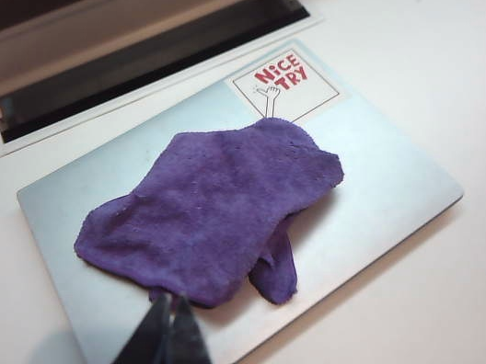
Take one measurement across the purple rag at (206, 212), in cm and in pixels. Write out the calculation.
Real size ≈ 13.9 cm
Endpoints: (173, 294), (242, 128)
Size in the image = √((242 - 173)² + (294 - 128)²) = 180 px
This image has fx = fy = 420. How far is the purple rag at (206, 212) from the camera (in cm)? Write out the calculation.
Depth = focal length · real size / size in the image = 420 · 13.9 / 180 = 32.4 cm
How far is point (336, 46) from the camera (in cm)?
48.2
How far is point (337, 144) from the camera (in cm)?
38.8
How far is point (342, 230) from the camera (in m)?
0.345
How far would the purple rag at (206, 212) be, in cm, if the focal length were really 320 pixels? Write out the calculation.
Depth = focal length · real size / size in the image = 320 · 13.9 / 180 = 24.7 cm
